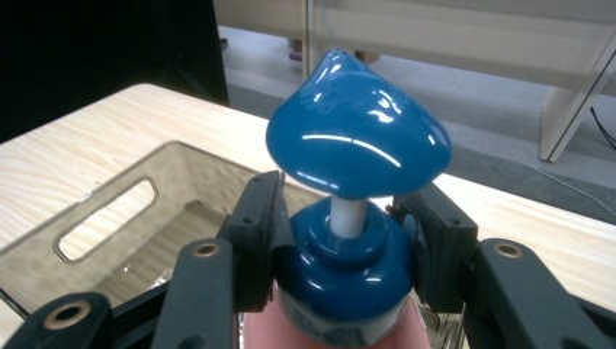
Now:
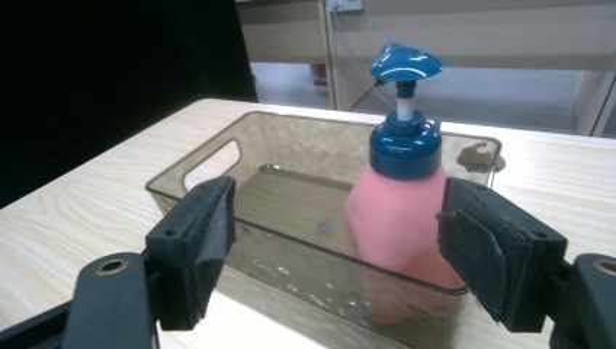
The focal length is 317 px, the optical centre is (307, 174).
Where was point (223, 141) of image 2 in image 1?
[126, 184]
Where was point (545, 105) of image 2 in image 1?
[515, 113]
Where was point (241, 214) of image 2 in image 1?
[147, 278]
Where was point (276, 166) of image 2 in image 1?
[206, 205]
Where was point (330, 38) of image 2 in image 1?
[310, 13]
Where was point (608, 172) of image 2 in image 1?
[585, 270]
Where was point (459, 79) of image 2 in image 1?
[438, 73]
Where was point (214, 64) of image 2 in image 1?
[176, 27]
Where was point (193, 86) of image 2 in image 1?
[150, 49]
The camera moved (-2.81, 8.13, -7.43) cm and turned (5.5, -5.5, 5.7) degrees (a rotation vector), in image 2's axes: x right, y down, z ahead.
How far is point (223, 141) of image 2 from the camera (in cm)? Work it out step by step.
Same point in image 1: (126, 184)
Lens distortion: small
With the camera's turn undone = (126, 184) rotated by (-5.5, 5.5, -5.7) degrees = (166, 229)
Shift in y = 229 - 141 = 88 px
Pixels from centre = 229 - 174 = 55 px
Depth = (focal length · move down - pixels from centre · move ahead) / shift = (317 · 8.13 - 55 · (-7.43)) / 88 = (2577.21 - (-408.65)) / 88 = 2985.86 / 88 = 33.9 cm
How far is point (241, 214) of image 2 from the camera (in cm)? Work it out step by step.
Same point in image 1: (147, 278)
Lens distortion: small
With the camera's turn undone = (147, 278) rotated by (-5.5, 5.5, -5.7) degrees = (191, 322)
Shift in y = 322 - 214 = 108 px
Pixels from centre = 322 - 174 = 148 px
Depth = (focal length · move down - pixels from centre · move ahead) / shift = (317 · 8.13 - 148 · (-7.43)) / 108 = (2577.21 - (-1099.64)) / 108 = 3676.85 / 108 = 34.0 cm
